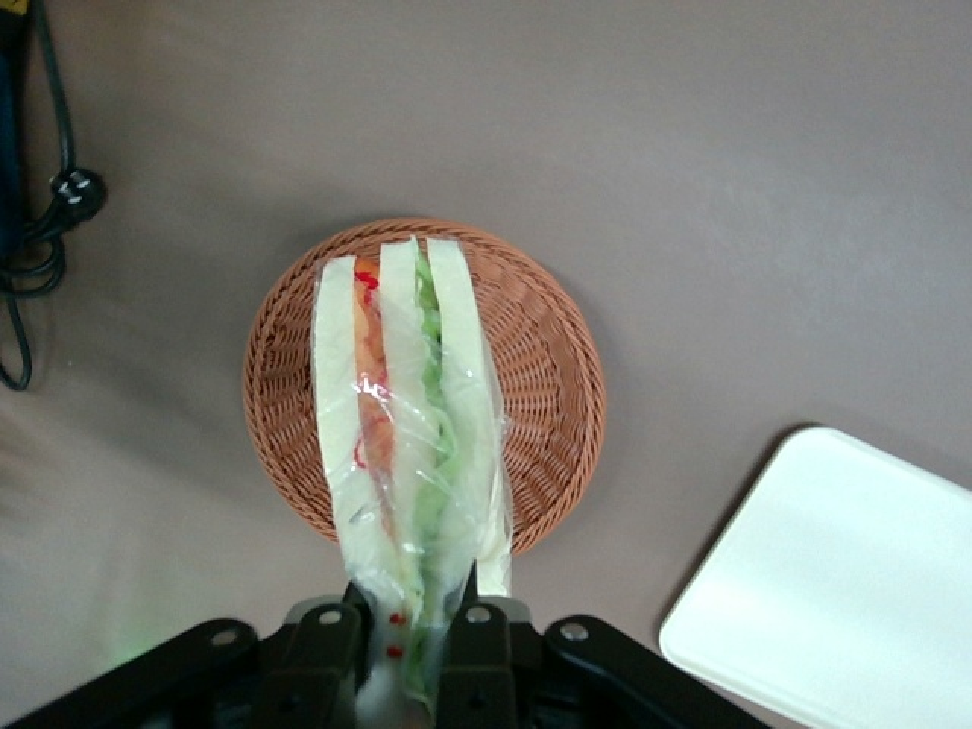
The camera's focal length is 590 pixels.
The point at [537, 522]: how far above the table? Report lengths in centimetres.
Its height is 5.5 cm.
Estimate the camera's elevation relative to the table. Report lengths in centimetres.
It's 48.7 cm up.
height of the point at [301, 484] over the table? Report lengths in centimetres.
It's 4.5 cm up.
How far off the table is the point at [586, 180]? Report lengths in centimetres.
Its height is 0.0 cm.
